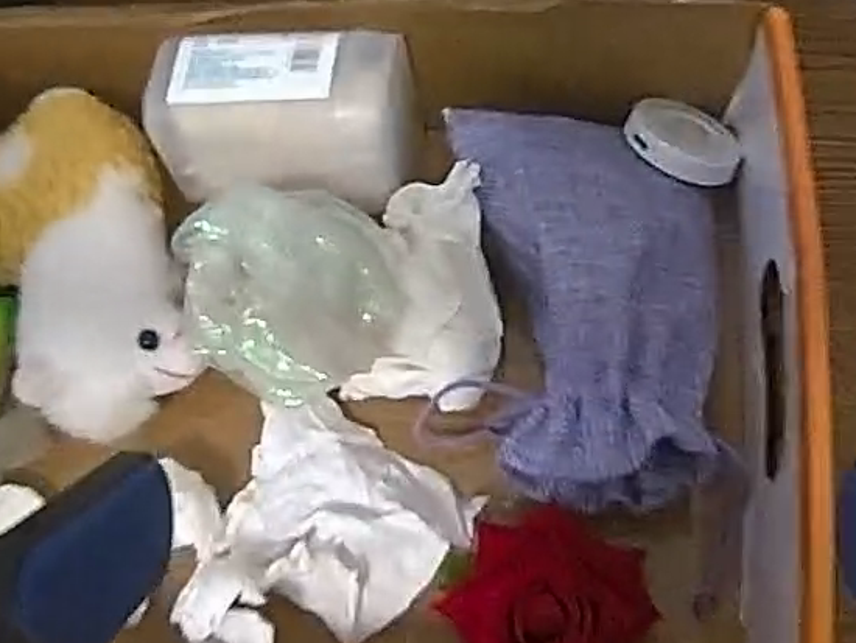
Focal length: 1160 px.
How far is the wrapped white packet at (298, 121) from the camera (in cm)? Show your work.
Real size ~ 8.6 cm
Edges: (145, 121), (411, 121)
Size in pixels = 411 - 145 = 266 px
Depth = focal length * real size / size in pixels = 1160 * 8.6 / 266 = 37.5 cm
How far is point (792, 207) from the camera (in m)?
0.32
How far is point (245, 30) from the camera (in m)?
0.38
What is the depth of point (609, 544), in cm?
31.2
